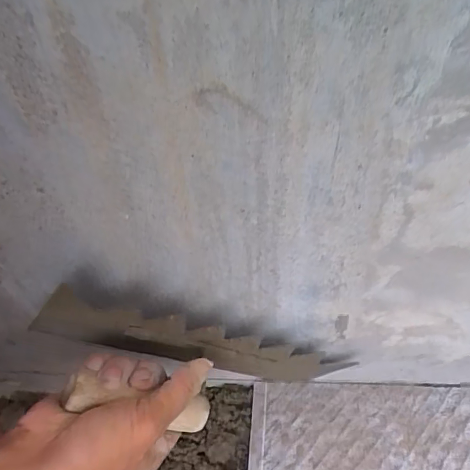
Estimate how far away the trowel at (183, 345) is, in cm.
37.6
